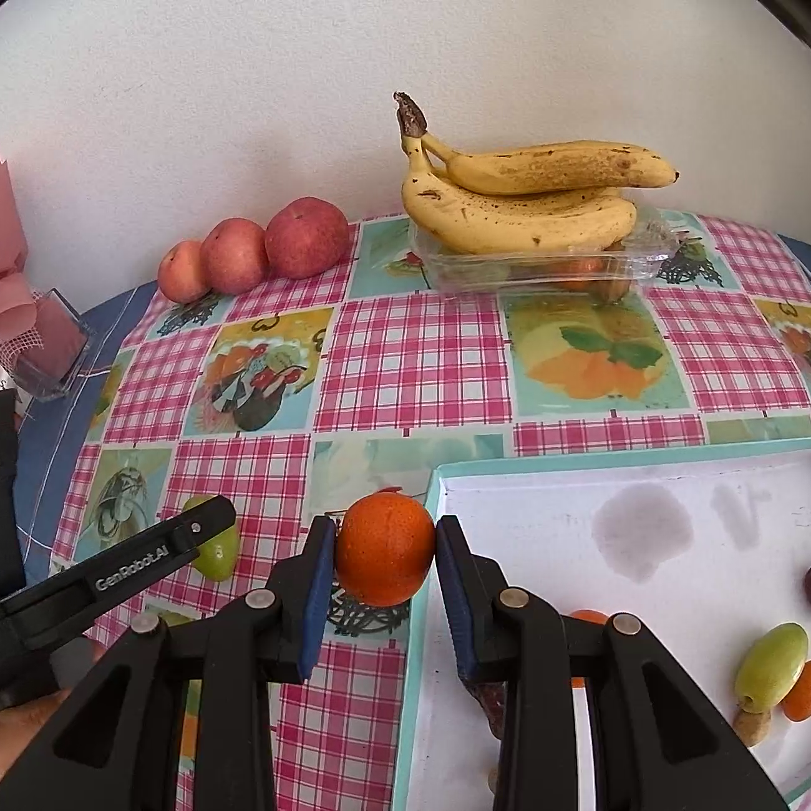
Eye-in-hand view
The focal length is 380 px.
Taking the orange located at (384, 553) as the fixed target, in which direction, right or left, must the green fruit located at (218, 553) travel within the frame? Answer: right
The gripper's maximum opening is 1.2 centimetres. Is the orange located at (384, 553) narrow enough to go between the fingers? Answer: no
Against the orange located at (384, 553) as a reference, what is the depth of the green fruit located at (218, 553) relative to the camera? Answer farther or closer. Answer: farther
